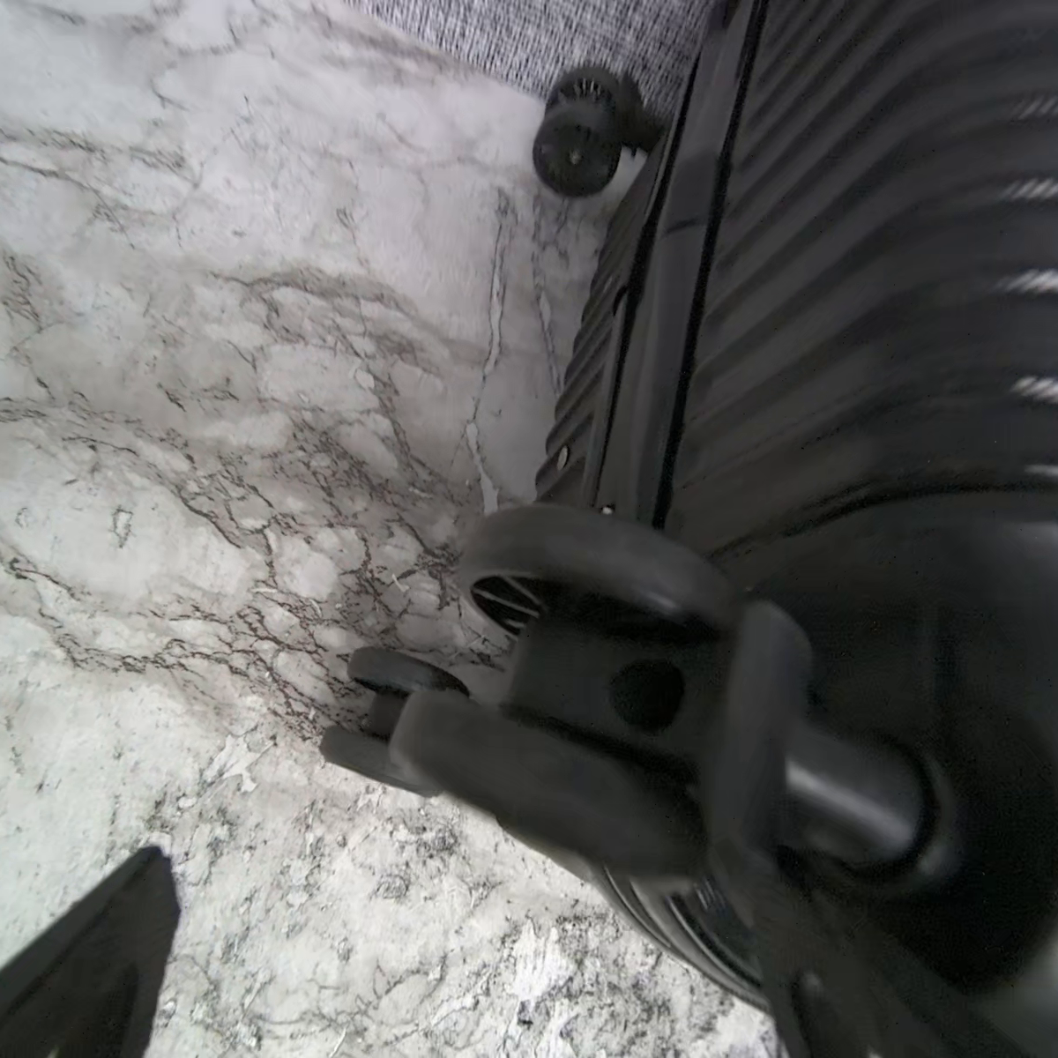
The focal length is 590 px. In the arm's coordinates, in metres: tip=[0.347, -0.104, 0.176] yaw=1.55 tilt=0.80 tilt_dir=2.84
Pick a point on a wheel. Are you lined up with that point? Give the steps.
Wheel: pixel (576, 148)
Going straight down, the gripper lands at: (343, 786)
Error right in the image: about 0.114 m
Error up in the image: about 0.320 m
Image right, in the arm's axes = (cos(yaw), sin(yaw)) = (cos(1.55), sin(1.55)) = (0.021, 1.000)
Image up, in the arm's axes = (-sin(yaw), cos(yaw)) = (-1.000, 0.021)
Move = error right * image right + error up * image up = 0.114 * (0.021, 1.000) + 0.320 * (-1.000, 0.021) = (-0.318, 0.121) m
Target = tip + move = (0.347, -0.104) + (-0.318, 0.121) = (0.029, 0.017) m
Length of the move = sqrt((-0.318)^2 + 0.121^2) = 0.340 m
Lined up (within 0.02 m)? 0.340 >= 0.02, so no
